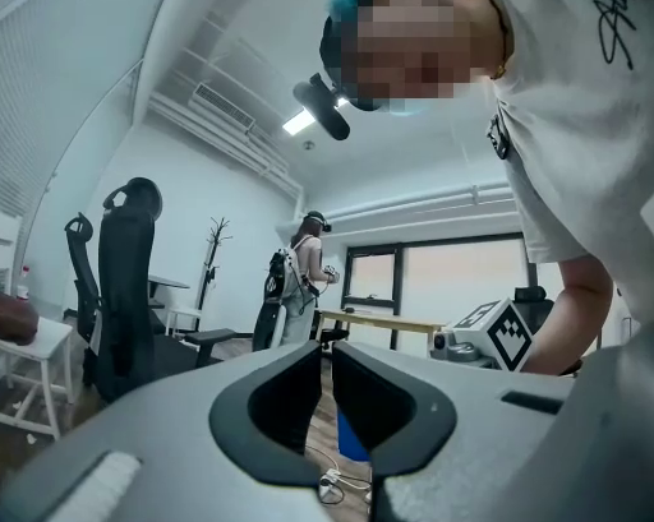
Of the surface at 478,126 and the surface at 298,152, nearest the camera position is the surface at 478,126.
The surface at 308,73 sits 181 cm from the camera.
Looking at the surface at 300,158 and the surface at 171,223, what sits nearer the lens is the surface at 171,223.
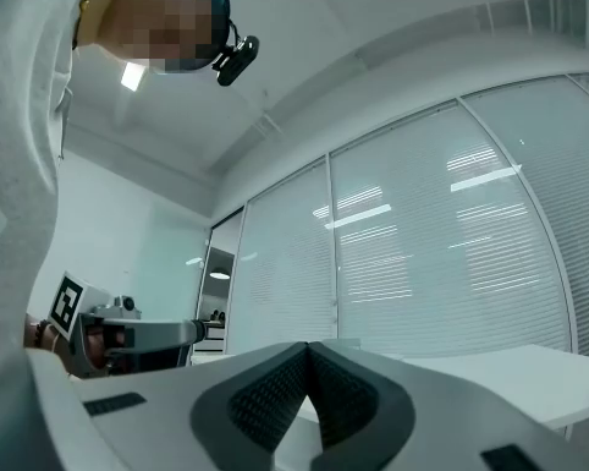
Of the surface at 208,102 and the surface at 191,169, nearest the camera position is the surface at 208,102.
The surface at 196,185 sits 281 cm from the camera.
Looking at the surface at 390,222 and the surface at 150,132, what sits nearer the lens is the surface at 390,222.
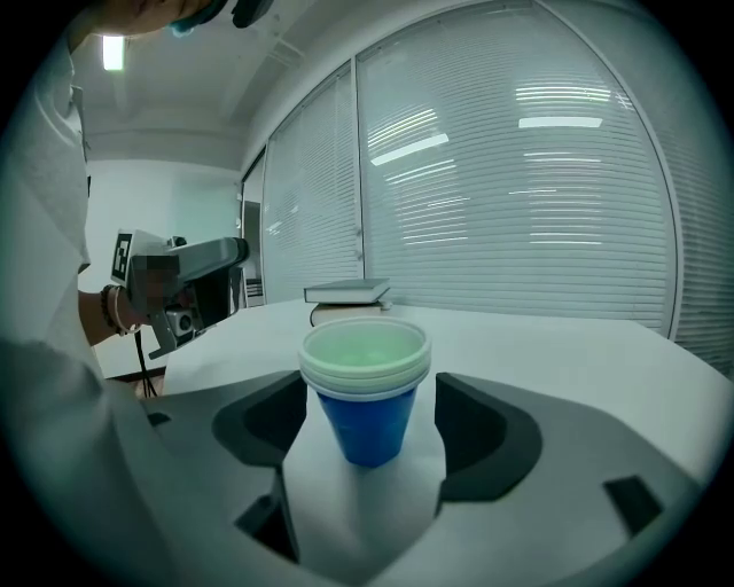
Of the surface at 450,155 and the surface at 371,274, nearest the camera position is the surface at 450,155.
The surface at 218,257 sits 14 cm from the camera.
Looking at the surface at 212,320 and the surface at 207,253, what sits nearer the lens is the surface at 207,253.
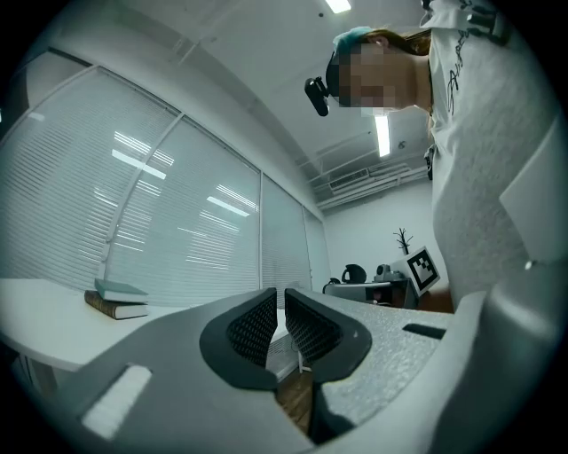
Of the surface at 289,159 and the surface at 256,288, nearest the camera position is the surface at 256,288.
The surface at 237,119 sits 157 cm from the camera.
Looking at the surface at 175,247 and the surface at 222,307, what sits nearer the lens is the surface at 222,307.
